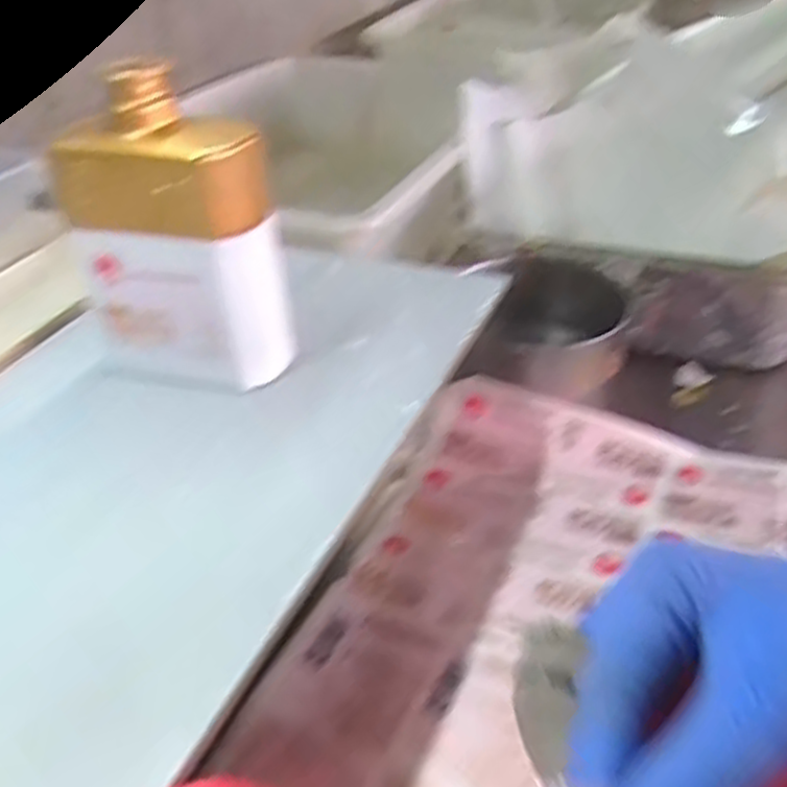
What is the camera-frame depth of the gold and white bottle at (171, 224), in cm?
43.8
